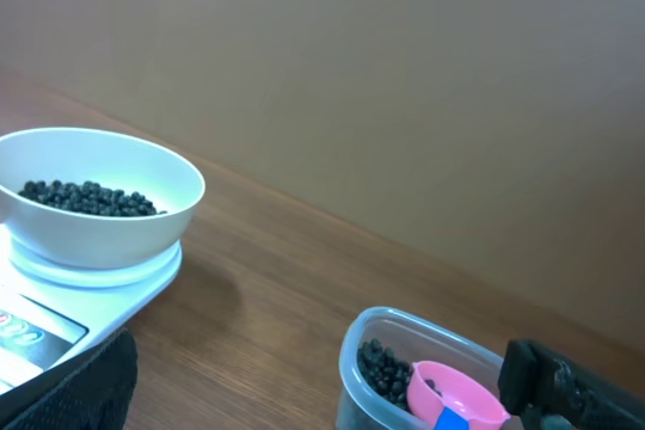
Measured against the pink scoop at (466, 398) and the bowl at (75, 155), the gripper tips sit closer to the pink scoop.
To bring the tool in line with the scale at (36, 308), nudge it left.
